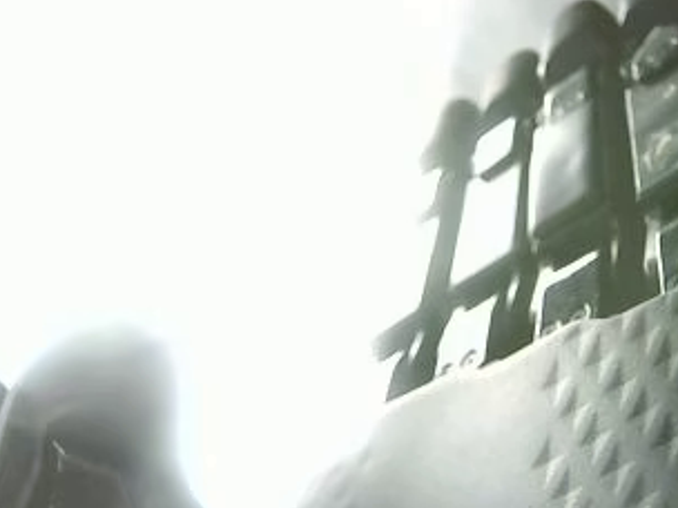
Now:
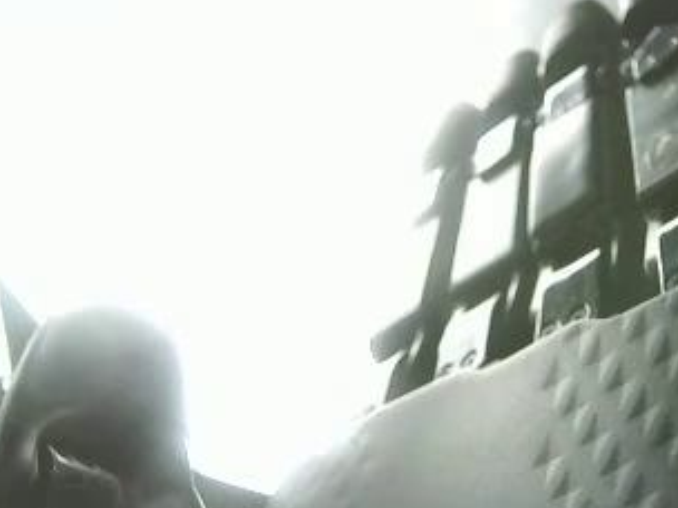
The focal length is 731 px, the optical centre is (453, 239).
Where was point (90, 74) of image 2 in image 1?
[23, 108]
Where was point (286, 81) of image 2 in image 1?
[215, 106]
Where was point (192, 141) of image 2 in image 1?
[128, 169]
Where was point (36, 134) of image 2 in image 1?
out of view
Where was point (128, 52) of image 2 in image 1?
[59, 85]
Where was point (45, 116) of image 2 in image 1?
out of view
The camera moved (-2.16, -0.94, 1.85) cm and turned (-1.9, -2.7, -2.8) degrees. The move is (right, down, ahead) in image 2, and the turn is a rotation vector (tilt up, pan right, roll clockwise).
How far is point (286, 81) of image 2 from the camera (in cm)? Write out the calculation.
Same point in image 1: (215, 106)
Lens distortion: small
Corrected for the turn = (215, 106) rotated by (1.9, 2.7, 2.8) degrees = (258, 72)
Parallax in x = 258 - 286 = -28 px
Pixels from centre = 258 - 453 = -195 px
Depth = (focal length * move right - pixels from centre * move ahead) / parallax = (731 * (-2.16) - (-195) * 1.85) / (-28) = (-1578.96 - (-360.75)) / (-28) = -1218.21 / (-28) = 43.5 cm
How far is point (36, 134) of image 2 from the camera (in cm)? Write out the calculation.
Same point in image 1: out of view, so can't triangulate
Depth by eye ≈ 55.5 cm
